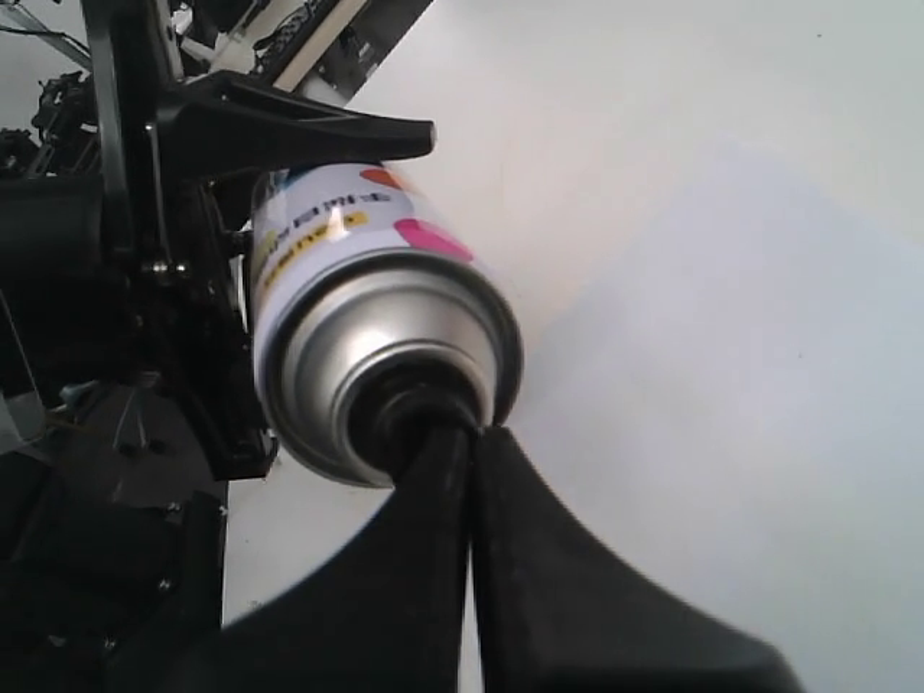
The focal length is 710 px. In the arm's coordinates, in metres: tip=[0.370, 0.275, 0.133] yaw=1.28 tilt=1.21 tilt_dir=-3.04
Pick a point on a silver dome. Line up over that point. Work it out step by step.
Silver dome: at (404, 397)
Going straight down, the gripper lands at: (838, 681)
Offset right in the picture ~ -0.004 m
Offset up in the picture ~ 0.020 m
Picture right, in the arm's axes = (cos(yaw), sin(yaw)) = (cos(1.28), sin(1.28)) = (0.287, 0.958)
Picture up, in the arm's axes = (-sin(yaw), cos(yaw)) = (-0.958, 0.287)
Move = offset right * picture right + offset up * picture up = -0.004 * (0.287, 0.958) + 0.020 * (-0.958, 0.287) = (-0.020, 0.002) m
Goal = tip + move = (0.370, 0.275) + (-0.020, 0.002) = (0.350, 0.277) m
Distance to move = sqrt((-0.020)**2 + 0.002**2) = 0.02010 m
Lined up before moving (within 0.02 m)? 0.02010 >= 0.02, so no
